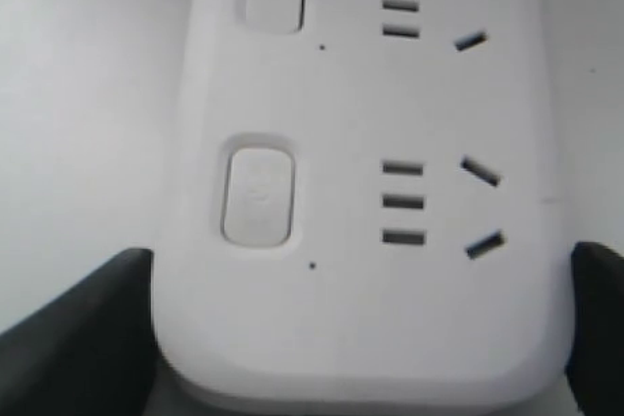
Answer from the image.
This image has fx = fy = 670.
- If I'm the end effector, what's the offset to the end switch @ [258, 195] from my fingertips? Roughly is fine. Don't use digits.
- One inch to the left / one inch up / zero inches back
- Say whether the strip @ [358, 120] is less than 0.93 inches from the pincer tips. Yes or no?
- No
